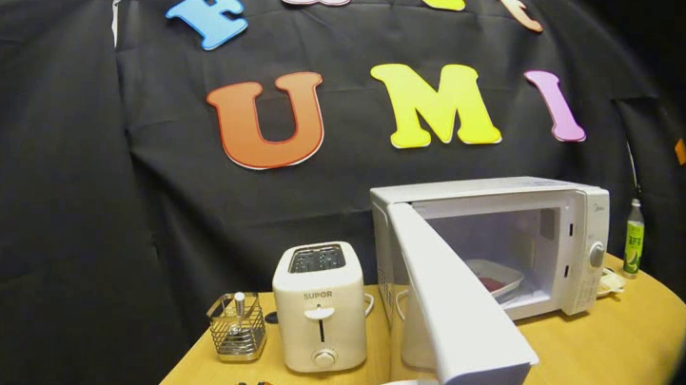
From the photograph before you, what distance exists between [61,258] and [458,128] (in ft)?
3.465

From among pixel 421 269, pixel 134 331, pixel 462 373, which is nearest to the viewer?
pixel 462 373

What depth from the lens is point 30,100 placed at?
0.402m

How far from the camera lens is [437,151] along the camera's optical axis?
797 mm

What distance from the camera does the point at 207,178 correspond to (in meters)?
0.719

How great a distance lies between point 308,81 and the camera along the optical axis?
2.518 feet

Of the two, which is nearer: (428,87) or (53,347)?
(53,347)

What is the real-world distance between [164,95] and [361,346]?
83.2 centimetres

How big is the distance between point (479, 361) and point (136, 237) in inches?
30.83

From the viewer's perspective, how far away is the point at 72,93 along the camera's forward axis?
1.684ft

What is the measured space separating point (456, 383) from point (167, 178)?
79.3 cm

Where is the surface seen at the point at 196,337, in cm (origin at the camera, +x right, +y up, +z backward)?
(-41.1, -47.2, -70.4)

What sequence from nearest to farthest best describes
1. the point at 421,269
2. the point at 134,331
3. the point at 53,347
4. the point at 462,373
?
the point at 462,373
the point at 421,269
the point at 53,347
the point at 134,331

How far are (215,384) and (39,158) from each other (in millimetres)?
660

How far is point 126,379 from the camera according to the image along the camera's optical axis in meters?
0.467

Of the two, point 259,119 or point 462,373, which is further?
point 259,119

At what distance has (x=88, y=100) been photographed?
559mm

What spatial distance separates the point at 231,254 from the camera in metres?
0.728

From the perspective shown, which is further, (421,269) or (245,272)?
(245,272)

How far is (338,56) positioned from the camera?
30.83 inches

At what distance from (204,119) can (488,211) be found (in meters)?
0.695

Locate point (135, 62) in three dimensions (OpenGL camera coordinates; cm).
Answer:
(-56.8, 50.2, -69.7)

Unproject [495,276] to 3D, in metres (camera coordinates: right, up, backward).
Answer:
(0.303, -0.157, -0.517)
